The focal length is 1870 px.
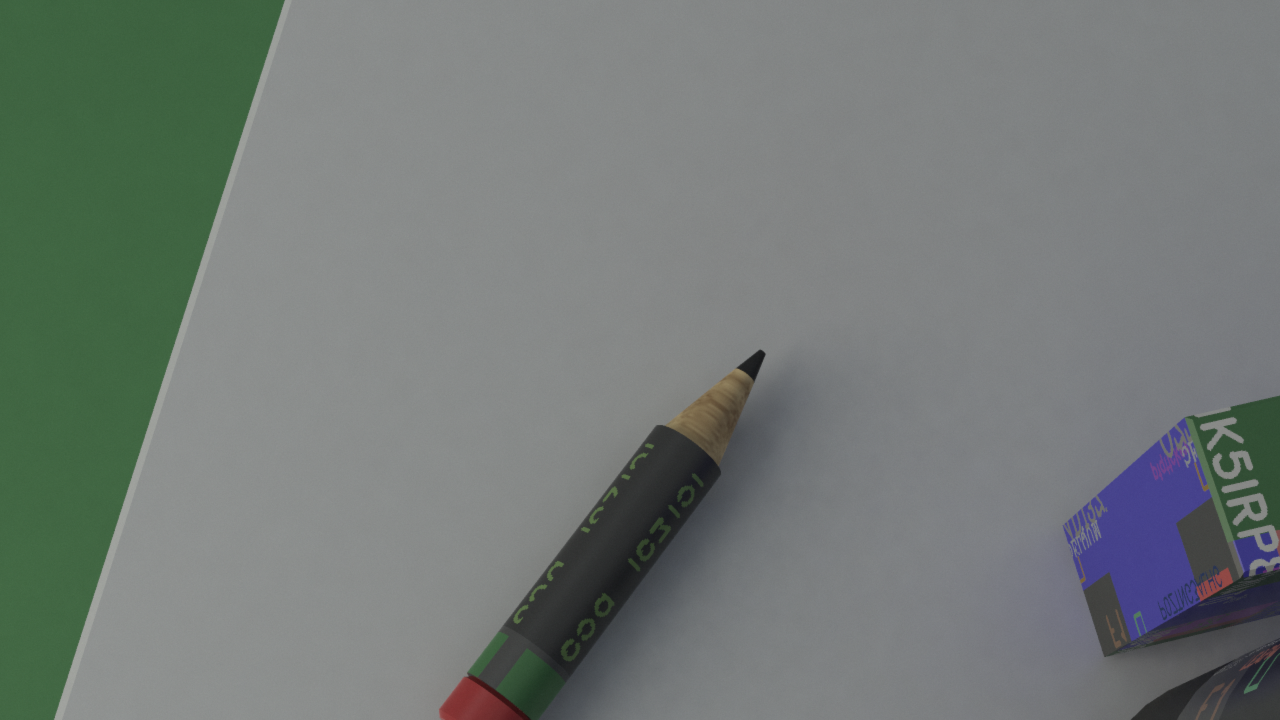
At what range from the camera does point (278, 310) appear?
1.224 ft

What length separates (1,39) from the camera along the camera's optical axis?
1258 millimetres

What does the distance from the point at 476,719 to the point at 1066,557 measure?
11.9cm

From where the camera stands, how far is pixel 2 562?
3.766 feet

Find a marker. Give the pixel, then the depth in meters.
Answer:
(603, 560), 0.344 meters

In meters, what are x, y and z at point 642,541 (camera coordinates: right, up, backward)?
(0.000, -0.034, -0.347)

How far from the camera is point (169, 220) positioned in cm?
122.3

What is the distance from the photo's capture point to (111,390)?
1185 mm

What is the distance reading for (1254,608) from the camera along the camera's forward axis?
337 mm

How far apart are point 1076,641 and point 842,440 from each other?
59mm

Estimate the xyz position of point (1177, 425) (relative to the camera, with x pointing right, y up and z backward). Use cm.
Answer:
(8.6, -1.0, -29.8)

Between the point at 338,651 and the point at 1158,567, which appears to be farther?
the point at 338,651

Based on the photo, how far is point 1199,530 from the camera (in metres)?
0.298

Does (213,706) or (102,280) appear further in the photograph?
(102,280)

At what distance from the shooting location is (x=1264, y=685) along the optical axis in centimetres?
27.6

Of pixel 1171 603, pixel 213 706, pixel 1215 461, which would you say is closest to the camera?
pixel 1215 461

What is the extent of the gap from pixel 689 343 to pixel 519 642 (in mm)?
72

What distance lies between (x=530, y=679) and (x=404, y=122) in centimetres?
12.1
